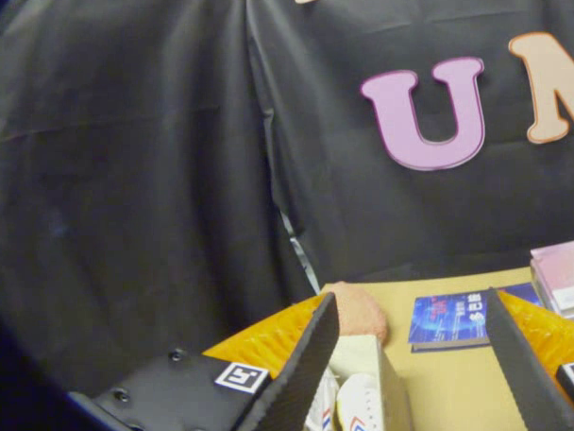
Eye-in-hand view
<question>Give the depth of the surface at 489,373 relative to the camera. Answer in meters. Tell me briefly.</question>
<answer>It's 0.373 m away.</answer>
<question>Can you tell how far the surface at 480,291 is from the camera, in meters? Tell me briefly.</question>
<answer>It's 0.542 m away.</answer>
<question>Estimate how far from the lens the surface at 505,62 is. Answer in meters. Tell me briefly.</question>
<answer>0.522 m or so.</answer>
